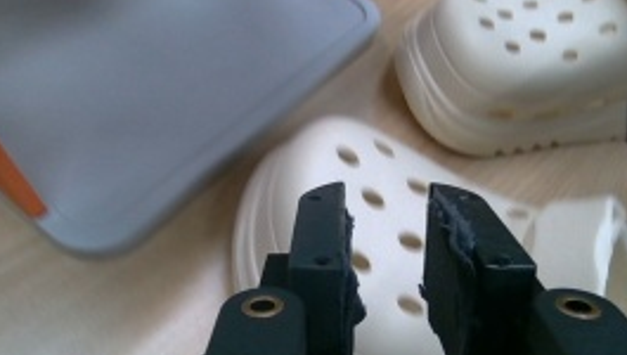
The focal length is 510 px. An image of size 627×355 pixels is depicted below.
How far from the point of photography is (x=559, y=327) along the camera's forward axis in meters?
0.064

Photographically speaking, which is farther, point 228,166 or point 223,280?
point 228,166

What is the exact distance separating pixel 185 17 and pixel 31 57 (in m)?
0.083

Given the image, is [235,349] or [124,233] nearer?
[235,349]

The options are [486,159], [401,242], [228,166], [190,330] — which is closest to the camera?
[401,242]

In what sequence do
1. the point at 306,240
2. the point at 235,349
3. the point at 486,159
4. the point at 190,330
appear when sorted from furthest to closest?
the point at 486,159 > the point at 190,330 > the point at 306,240 > the point at 235,349

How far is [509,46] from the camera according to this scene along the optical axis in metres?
0.272

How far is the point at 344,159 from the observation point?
0.208m

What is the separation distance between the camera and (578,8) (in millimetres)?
291

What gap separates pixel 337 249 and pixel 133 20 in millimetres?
250

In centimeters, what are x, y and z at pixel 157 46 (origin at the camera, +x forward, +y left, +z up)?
(28.3, 8.3, 7.0)

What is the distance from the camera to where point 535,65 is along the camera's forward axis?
27.2 cm

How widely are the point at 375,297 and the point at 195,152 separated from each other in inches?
4.83

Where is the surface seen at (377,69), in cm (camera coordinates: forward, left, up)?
(33.2, -4.1, 6.8)

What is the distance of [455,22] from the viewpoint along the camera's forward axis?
0.276m

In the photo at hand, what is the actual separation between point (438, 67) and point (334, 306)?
22.6cm

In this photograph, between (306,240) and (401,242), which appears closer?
(306,240)

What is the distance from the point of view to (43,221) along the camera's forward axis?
0.704ft

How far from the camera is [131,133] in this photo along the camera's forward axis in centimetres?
25.1

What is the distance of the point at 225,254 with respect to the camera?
0.785ft

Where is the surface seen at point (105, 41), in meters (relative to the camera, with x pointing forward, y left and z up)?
(0.276, 0.108, 0.070)

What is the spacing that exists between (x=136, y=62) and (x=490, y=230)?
0.770 feet

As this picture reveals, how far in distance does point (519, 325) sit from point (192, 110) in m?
0.221
